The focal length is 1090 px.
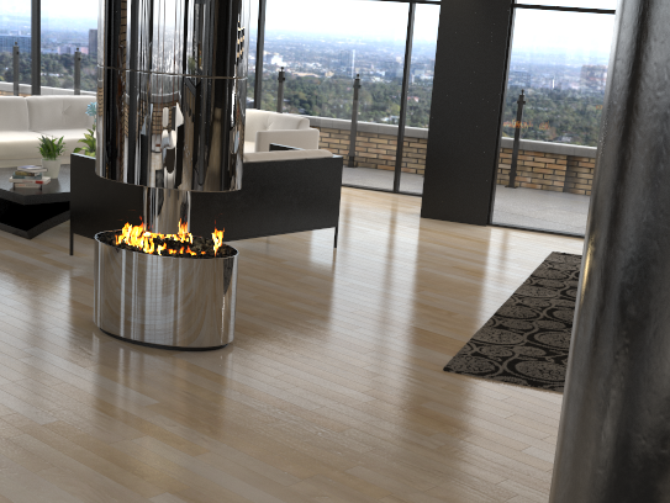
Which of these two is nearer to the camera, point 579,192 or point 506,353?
point 506,353

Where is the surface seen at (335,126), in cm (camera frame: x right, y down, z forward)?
(0, -138, 1216)

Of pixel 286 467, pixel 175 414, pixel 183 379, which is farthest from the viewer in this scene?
pixel 183 379

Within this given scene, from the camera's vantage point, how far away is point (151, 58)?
5.64 metres

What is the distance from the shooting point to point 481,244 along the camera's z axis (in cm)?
952

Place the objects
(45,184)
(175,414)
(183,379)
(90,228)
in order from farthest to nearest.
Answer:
(45,184) > (90,228) > (183,379) > (175,414)

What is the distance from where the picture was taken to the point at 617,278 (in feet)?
3.43

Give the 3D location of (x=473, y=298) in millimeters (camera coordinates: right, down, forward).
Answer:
(962, 334, 7592)

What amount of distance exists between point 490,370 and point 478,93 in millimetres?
4769

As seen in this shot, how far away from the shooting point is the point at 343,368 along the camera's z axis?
19.3 feet

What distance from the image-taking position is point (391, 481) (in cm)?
445

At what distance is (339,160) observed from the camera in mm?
8767

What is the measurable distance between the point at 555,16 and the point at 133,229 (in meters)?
5.37

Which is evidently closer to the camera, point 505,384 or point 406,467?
point 406,467

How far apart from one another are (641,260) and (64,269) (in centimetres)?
690

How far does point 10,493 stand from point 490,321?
3682 millimetres

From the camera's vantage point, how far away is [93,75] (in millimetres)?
11671

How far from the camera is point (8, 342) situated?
19.3 ft

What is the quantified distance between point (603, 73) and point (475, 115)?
120 centimetres

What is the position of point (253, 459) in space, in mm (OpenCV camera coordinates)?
(-345, 882, 4571)

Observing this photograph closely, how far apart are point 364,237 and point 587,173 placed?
2.24 m

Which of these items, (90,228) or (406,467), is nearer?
(406,467)

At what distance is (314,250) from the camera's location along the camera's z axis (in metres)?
8.76
